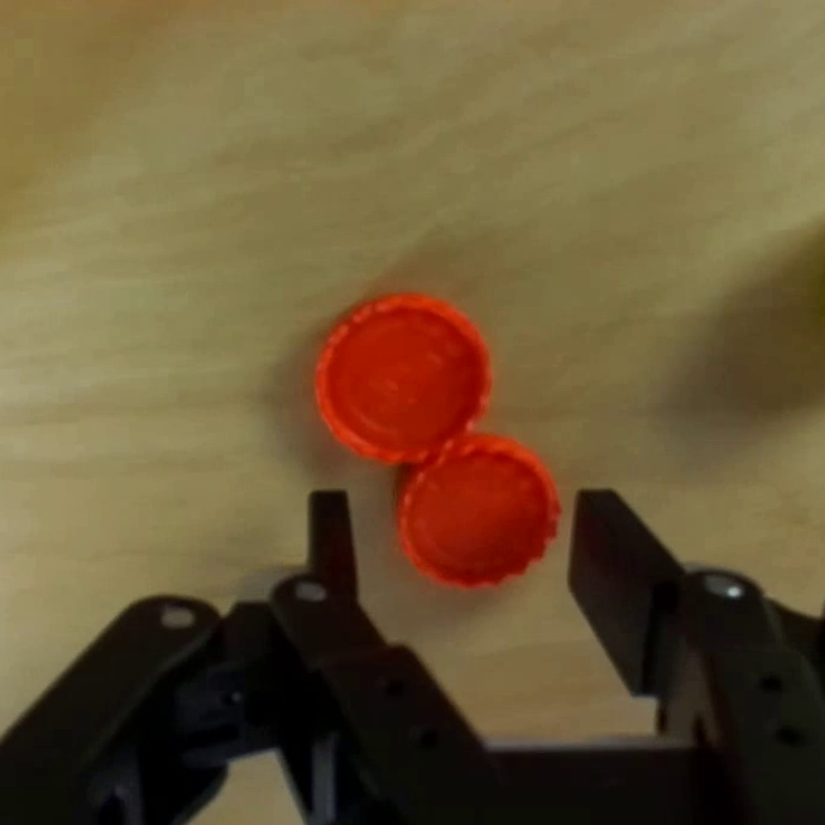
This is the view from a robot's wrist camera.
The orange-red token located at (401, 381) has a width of thirty-one millimetres.
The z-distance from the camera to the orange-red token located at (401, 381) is one hundred fifty-eight millimetres.
